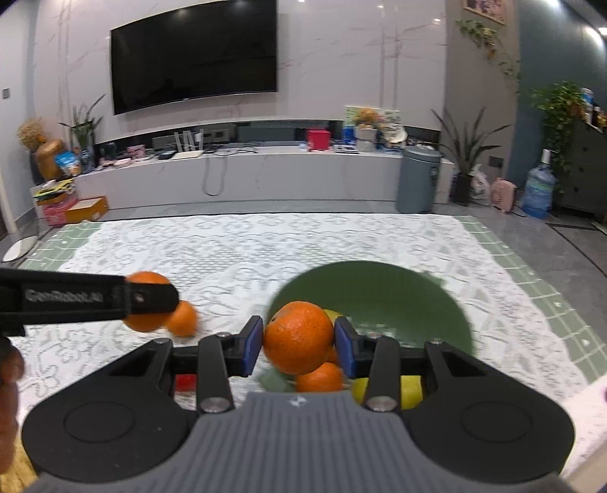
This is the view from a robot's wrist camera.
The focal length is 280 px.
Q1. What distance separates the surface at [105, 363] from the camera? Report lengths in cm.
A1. ~27.2 cm

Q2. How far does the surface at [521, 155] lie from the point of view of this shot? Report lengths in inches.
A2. ~71.0 in

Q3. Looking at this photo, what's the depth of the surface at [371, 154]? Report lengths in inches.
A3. ~66.2 in

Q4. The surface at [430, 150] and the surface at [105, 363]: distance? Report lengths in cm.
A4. ~179.1 cm

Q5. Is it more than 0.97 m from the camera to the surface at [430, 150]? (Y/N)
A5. Y

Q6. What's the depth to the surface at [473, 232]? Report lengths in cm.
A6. ~56.9 cm

